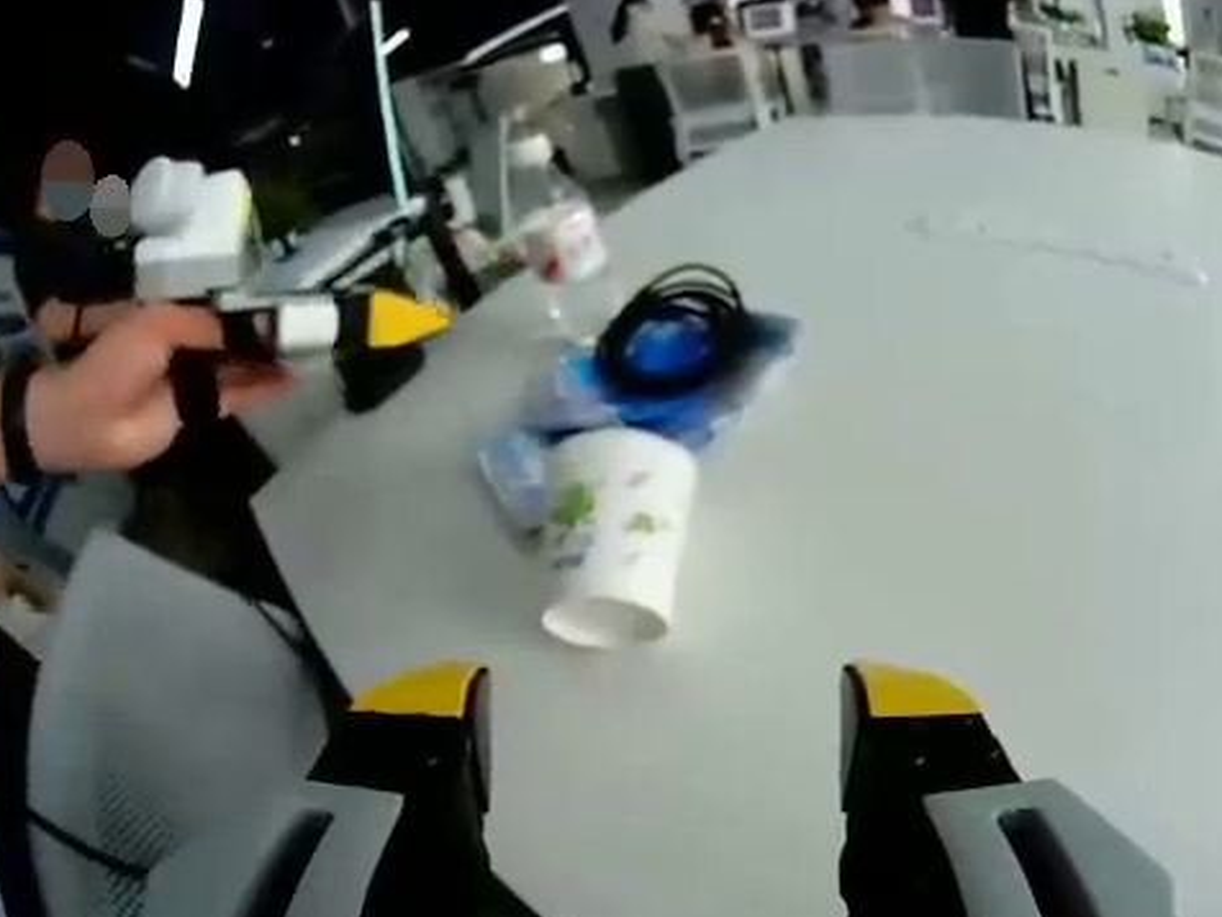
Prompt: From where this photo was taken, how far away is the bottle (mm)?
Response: 381 mm

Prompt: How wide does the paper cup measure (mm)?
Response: 58 mm

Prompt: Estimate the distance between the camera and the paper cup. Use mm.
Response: 230 mm

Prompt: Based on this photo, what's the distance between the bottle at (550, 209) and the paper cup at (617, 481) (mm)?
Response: 246 mm

